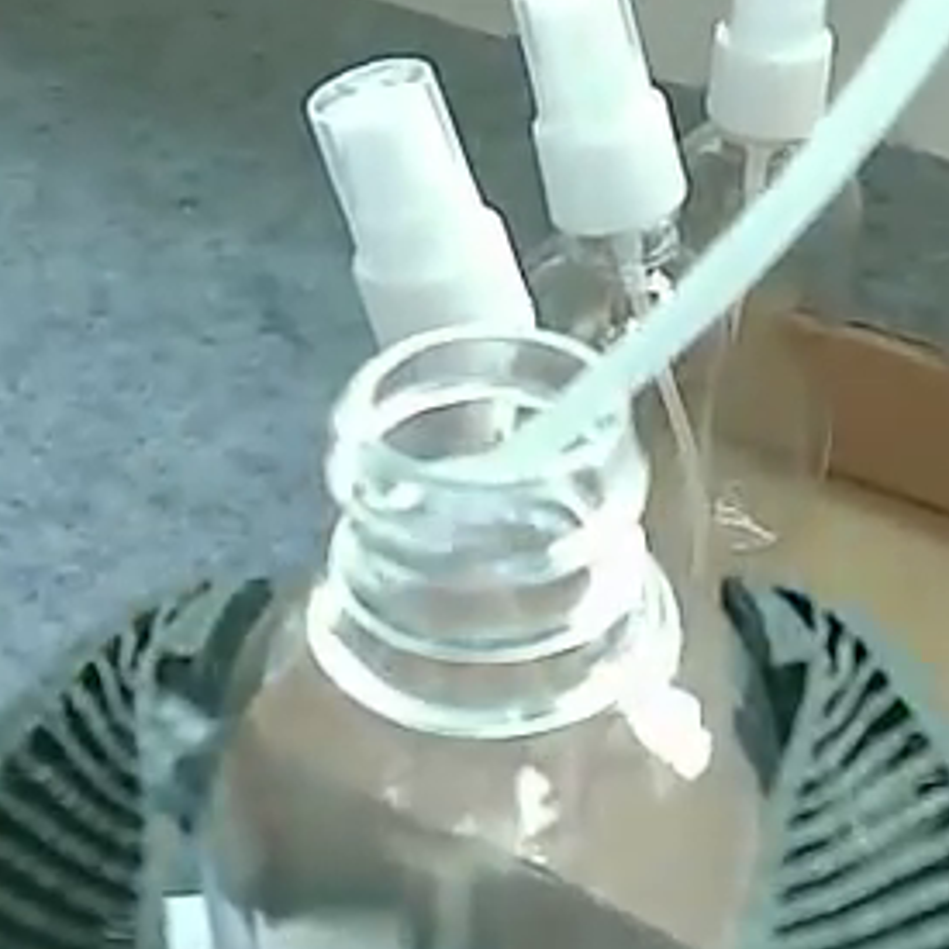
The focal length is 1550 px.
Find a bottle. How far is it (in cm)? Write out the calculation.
Location: (481, 754)
Edges: (226, 729), (767, 729)
Apparent size = 767 − 226 = 541 px
Real size ≈ 3.9 cm
Distance = focal length × real size ÷ apparent size = 1550 × 3.9 ÷ 541 = 11.2 cm
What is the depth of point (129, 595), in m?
0.332
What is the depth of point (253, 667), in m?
0.116
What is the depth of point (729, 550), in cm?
34.3
